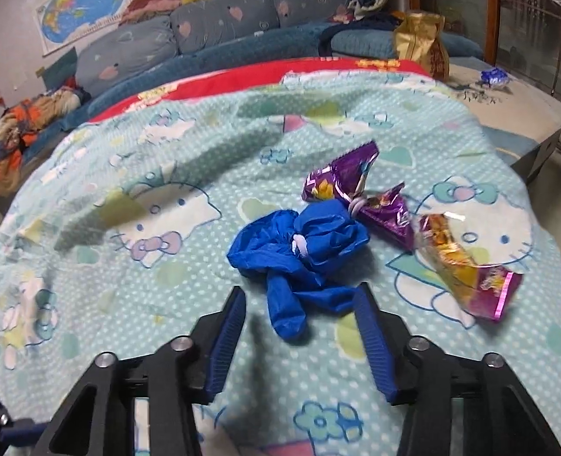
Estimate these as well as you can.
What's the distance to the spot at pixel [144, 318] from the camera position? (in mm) 145 millimetres or so.
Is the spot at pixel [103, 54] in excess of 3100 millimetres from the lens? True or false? false
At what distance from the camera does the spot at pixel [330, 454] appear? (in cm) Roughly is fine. Approximately 8 centimetres.
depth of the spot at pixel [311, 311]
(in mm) Roughly 131 millimetres from the viewpoint.
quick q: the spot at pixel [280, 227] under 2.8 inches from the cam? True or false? false
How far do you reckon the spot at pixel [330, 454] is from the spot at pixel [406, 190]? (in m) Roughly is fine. Just about 0.16 metres.
